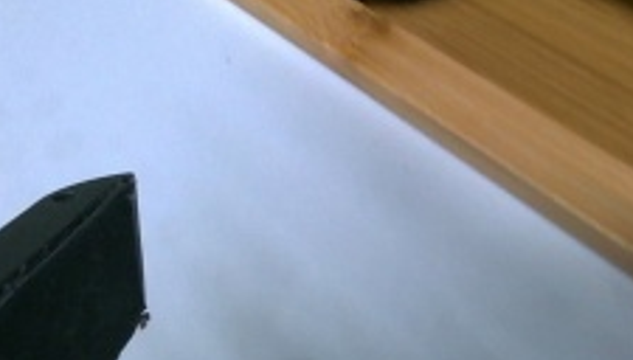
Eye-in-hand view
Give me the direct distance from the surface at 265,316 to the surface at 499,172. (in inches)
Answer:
The 3D distance between the surface at 265,316 and the surface at 499,172 comes to 2.7 in.
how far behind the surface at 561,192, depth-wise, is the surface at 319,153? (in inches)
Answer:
Behind the surface at 561,192, at a greater camera distance, sits the surface at 319,153, by 1.0 in.
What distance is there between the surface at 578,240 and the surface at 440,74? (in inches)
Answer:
distance from the surface at 578,240 to the surface at 440,74 is roughly 2.2 in
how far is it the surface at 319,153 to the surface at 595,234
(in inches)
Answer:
In the real scene, the surface at 319,153 and the surface at 595,234 are separated by 2.9 in, point to point.
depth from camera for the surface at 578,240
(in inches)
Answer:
In camera coordinates, the surface at 578,240 has a depth of 5.7 in.
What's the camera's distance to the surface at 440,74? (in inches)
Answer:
Looking through the camera, the surface at 440,74 is about 6.5 in away.
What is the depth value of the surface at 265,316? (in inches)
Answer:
In camera coordinates, the surface at 265,316 has a depth of 5.8 in.
